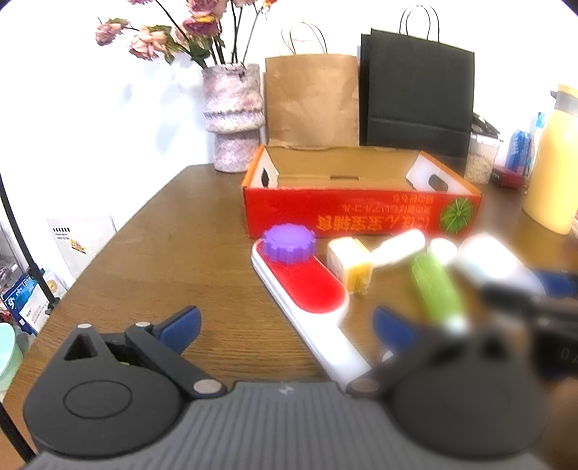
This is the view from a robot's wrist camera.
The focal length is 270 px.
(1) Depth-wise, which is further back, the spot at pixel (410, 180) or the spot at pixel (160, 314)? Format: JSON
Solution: {"value": "spot at pixel (410, 180)"}
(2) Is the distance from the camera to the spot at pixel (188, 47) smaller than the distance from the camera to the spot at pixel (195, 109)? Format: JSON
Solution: {"value": true}
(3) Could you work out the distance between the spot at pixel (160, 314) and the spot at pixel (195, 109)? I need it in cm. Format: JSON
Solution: {"value_cm": 55.0}
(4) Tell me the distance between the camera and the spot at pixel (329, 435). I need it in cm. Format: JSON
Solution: {"value_cm": 4.3}
